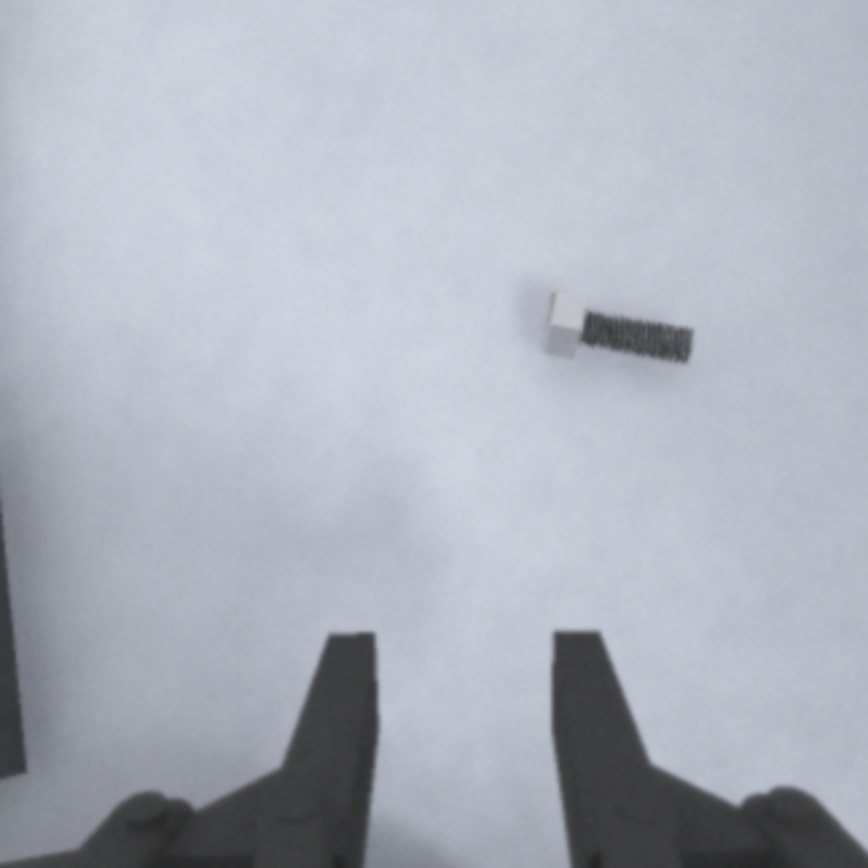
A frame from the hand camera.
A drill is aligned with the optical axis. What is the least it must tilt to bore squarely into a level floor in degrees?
20°.

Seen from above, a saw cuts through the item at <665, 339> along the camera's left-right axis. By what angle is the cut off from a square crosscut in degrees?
80°.

